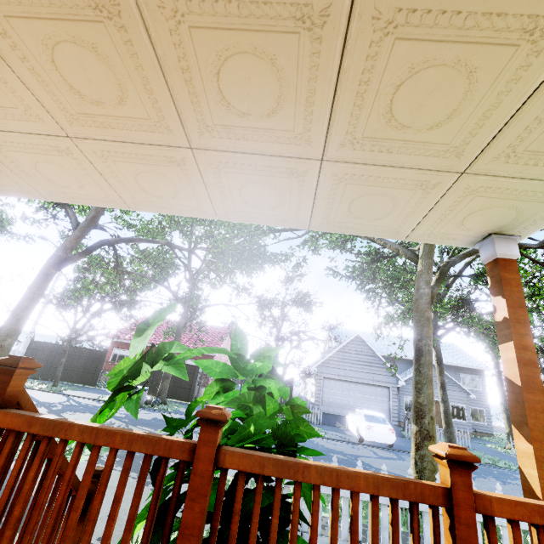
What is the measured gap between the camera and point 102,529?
3.60m

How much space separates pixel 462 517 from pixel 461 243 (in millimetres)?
2384

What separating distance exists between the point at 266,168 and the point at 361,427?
51.1ft

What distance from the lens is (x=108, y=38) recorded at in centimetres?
145

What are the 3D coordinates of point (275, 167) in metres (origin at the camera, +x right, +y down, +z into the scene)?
(0.03, -0.82, 2.15)

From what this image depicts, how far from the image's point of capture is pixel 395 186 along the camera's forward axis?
2154mm

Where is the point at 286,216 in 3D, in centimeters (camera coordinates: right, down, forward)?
(14, -56, 275)

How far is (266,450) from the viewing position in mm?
2230

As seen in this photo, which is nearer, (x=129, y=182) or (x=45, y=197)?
(x=129, y=182)

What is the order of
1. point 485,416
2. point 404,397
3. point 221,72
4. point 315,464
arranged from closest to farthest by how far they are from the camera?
point 315,464 < point 221,72 < point 404,397 < point 485,416

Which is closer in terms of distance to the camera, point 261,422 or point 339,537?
point 261,422

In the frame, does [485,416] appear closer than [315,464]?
No

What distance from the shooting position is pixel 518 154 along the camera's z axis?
1.74m

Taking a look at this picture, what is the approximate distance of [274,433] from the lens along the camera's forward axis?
213 centimetres

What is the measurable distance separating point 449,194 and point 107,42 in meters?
2.47

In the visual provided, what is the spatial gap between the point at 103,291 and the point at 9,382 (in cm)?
1383

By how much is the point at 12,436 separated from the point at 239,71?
2.17 metres

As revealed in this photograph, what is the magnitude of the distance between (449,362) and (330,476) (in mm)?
33211

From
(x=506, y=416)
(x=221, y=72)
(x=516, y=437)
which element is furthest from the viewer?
(x=506, y=416)

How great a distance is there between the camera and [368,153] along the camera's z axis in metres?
1.90

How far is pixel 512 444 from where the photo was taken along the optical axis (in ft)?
56.5

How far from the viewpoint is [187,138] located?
2018mm

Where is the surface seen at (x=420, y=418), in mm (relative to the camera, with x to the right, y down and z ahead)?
(3534, 3493, 6480)
